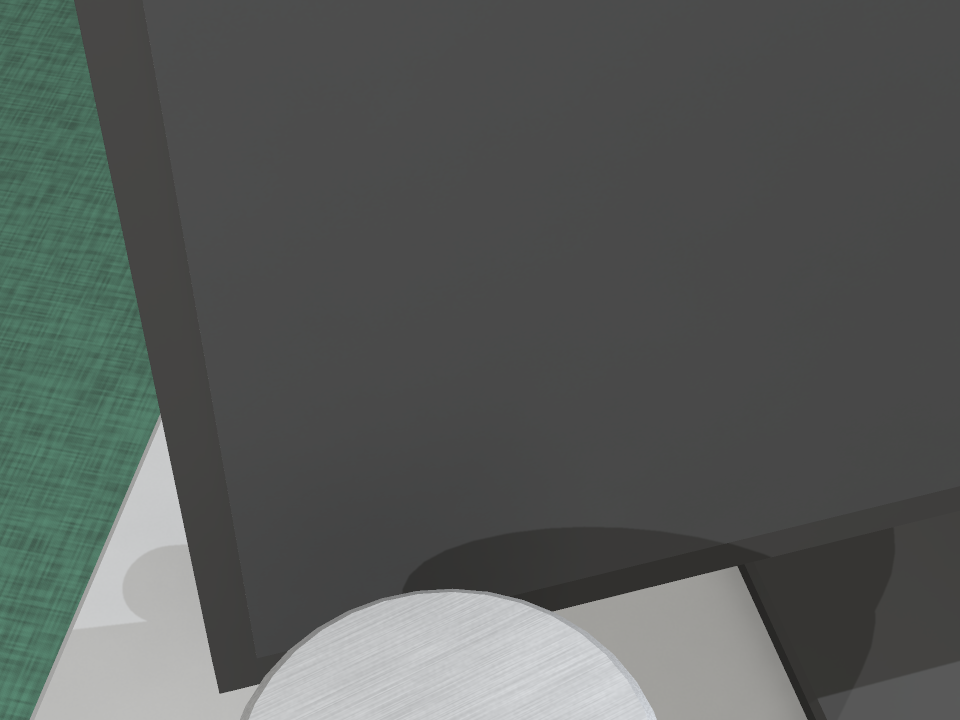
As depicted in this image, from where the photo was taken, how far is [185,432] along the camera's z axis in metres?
0.326

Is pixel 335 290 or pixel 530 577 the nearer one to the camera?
pixel 335 290

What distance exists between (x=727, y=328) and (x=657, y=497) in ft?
0.166

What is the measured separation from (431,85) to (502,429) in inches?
3.51

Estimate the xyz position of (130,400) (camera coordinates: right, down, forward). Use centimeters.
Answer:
(-33.5, 3.9, 177.1)

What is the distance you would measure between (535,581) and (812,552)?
13.8 centimetres

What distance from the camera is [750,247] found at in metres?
0.332

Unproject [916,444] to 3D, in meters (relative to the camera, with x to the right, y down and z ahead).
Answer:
(0.094, 0.018, 0.396)

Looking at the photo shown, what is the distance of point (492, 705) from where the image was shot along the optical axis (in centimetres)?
31.4

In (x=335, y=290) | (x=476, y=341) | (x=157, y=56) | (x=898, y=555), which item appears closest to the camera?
(x=157, y=56)

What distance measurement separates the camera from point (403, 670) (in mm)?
319

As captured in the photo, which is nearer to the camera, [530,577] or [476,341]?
[476,341]

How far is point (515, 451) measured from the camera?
35.7cm

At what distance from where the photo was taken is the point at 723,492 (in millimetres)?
389

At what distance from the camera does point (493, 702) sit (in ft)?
1.033

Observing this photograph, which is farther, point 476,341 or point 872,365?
point 872,365

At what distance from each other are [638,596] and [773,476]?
0.127 metres

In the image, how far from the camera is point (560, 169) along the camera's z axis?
30.3cm

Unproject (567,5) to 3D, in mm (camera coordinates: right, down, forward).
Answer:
(13, -53, 277)

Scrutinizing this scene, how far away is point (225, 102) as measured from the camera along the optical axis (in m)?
0.273

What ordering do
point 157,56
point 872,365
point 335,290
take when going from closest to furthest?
point 157,56, point 335,290, point 872,365

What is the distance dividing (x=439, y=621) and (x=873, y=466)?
4.70 inches

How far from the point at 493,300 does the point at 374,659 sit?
0.066 meters
